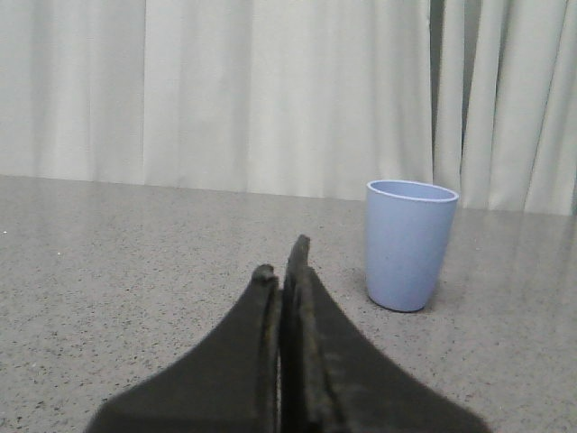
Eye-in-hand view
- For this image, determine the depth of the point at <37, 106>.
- 740 millimetres or so.
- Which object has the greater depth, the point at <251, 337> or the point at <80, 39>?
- The point at <80, 39>, I'd say.
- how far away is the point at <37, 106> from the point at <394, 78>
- I get 600 millimetres.
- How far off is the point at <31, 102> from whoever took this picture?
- 737 millimetres, roughly.
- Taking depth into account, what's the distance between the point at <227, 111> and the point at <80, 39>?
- Roughly 256 millimetres in a straight line.
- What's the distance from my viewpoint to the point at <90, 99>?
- Somewhere near 740 millimetres.
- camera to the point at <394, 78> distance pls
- Maybe 759 millimetres.
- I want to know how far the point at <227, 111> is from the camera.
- Around 758 millimetres.
